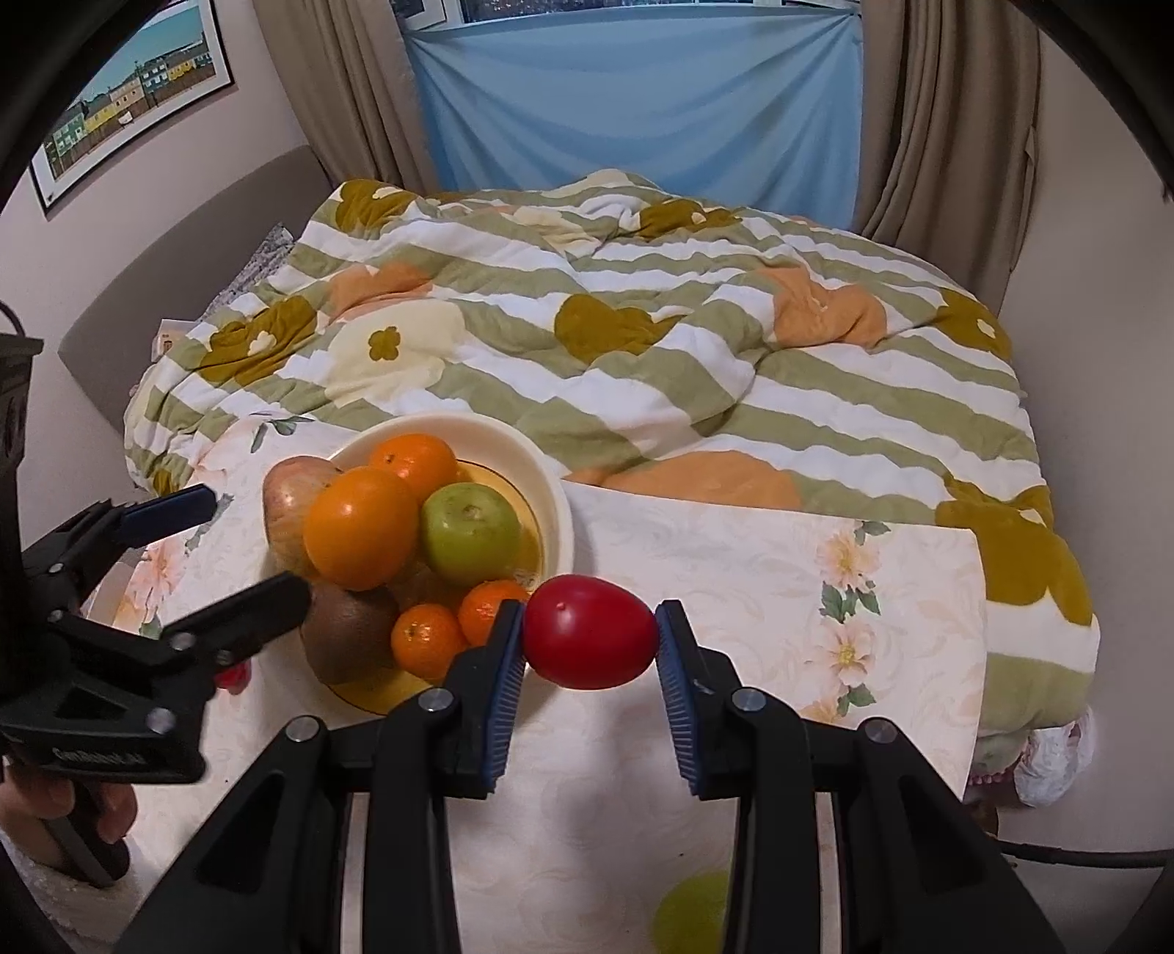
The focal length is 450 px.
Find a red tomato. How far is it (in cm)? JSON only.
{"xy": [588, 634], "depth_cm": 10.1}
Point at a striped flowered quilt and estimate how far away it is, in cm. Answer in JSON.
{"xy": [670, 346], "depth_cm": 51.1}
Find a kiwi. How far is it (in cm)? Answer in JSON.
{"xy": [348, 627], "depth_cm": 18.3}
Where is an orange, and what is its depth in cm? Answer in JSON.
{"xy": [360, 528], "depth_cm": 16.8}
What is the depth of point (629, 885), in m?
0.14
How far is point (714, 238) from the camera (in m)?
0.75
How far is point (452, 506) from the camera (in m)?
0.20
